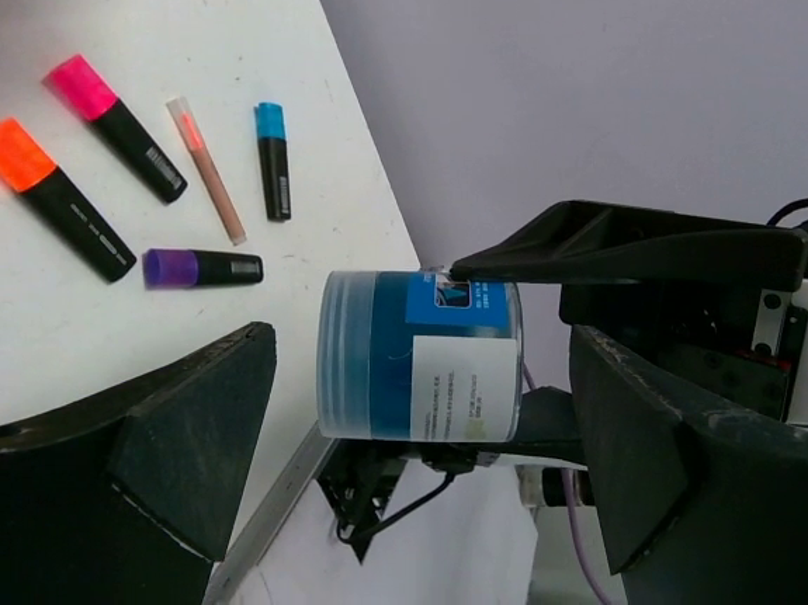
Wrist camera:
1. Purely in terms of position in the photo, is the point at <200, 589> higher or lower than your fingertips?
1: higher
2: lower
2: lower
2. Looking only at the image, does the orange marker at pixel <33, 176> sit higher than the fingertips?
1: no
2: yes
2: yes
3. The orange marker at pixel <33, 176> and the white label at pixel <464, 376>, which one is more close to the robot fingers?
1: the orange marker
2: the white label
2: the white label
